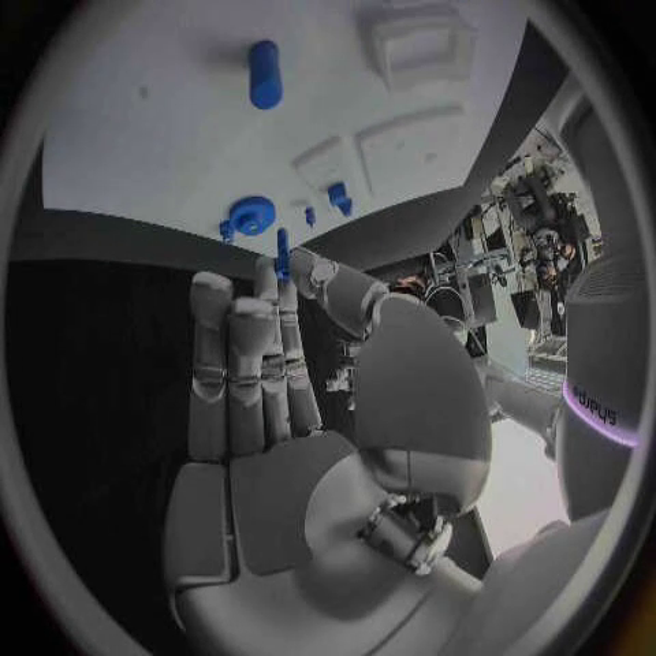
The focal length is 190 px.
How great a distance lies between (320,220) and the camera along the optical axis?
290 mm

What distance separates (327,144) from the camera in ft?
0.478

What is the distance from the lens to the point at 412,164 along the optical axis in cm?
17.9

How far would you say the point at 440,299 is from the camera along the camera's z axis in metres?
1.243

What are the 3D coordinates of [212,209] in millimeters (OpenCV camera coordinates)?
(-135, -114, 182)

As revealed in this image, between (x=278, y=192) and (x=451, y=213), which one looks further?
(x=451, y=213)

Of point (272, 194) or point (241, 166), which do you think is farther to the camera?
point (272, 194)

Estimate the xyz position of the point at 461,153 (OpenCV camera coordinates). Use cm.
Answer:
(18.0, -18.1, 15.7)

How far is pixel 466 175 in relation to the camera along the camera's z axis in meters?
0.201

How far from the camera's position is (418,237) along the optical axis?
0.459 meters

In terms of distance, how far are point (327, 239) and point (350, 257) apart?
17.4cm

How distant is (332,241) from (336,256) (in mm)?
102

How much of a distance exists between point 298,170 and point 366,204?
0.467 ft

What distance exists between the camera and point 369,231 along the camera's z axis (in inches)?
15.05

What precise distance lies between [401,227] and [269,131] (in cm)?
35.2

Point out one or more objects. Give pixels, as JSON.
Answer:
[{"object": "small blue peg", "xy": [283, 252]}]

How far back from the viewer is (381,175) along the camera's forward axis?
7.84 inches

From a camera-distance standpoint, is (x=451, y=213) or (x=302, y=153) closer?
(x=302, y=153)
